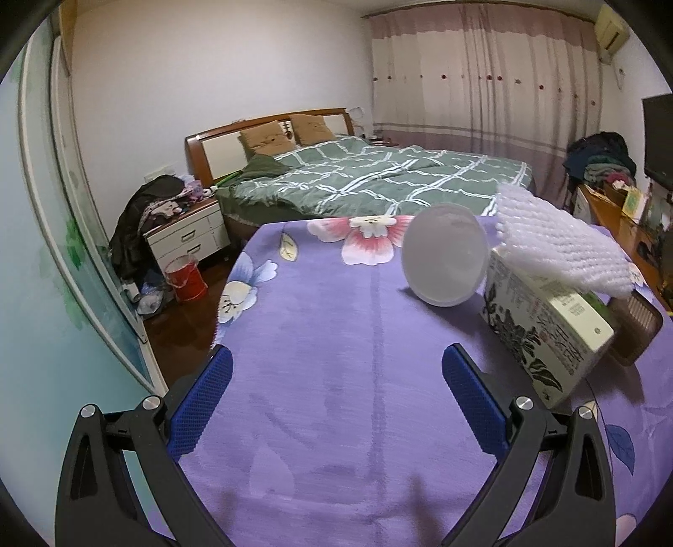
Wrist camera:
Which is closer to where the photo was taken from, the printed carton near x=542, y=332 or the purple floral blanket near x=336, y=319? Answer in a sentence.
The printed carton near x=542, y=332 and the purple floral blanket near x=336, y=319 differ in depth, and the closer of them is the printed carton.
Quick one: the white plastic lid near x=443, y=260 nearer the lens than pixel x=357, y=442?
no
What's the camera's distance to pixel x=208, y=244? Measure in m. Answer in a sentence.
The estimated depth of pixel x=208, y=244 from the camera is 1.698 m.
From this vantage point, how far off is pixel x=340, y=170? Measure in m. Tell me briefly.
The depth of pixel x=340, y=170 is 1.474 m.
